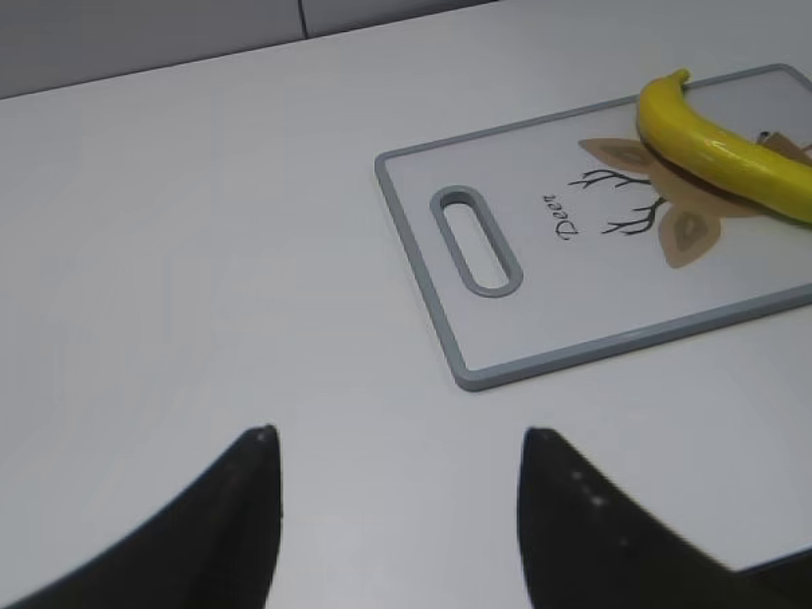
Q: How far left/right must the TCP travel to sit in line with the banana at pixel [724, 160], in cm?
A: Right by 22 cm.
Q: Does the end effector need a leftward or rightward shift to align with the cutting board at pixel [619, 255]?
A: Right.
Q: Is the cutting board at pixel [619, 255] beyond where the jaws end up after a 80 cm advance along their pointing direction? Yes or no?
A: No.
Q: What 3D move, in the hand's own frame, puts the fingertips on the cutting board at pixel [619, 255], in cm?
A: Right by 15 cm, then down by 5 cm, then forward by 32 cm.
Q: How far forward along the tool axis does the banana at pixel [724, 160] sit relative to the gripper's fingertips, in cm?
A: 35 cm.
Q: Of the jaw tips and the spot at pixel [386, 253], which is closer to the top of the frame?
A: The spot at pixel [386, 253].
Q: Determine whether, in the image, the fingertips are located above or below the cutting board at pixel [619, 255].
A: Below.
